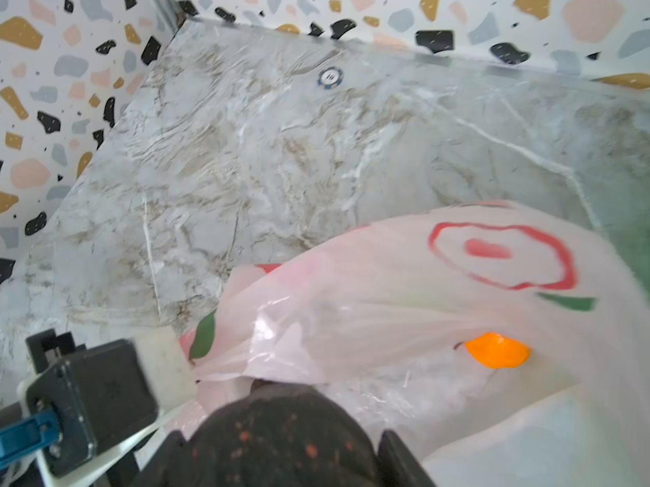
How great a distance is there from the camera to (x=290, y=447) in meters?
0.066

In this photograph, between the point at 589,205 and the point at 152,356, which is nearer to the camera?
the point at 152,356

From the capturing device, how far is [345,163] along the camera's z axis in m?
0.491

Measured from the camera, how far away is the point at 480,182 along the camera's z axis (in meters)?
0.448

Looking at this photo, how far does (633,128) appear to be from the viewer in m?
0.444

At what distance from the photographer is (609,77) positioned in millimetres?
489

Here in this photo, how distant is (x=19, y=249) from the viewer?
581 mm

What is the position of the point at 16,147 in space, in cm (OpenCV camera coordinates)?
(-52.4, -15.3, 53.0)

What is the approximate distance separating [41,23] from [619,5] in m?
0.781

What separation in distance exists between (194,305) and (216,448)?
41.3 cm

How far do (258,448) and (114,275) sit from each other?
0.519 metres

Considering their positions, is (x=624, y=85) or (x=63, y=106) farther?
(x=63, y=106)

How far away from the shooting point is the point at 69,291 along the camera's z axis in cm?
49.0

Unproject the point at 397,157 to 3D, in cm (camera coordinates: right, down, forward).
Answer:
(9.2, -10.7, 48.0)

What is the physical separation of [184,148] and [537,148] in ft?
1.630

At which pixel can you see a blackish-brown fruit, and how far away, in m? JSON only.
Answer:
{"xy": [267, 486], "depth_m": 0.062}

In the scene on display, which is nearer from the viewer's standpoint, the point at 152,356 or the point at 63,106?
the point at 152,356

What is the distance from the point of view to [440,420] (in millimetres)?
359
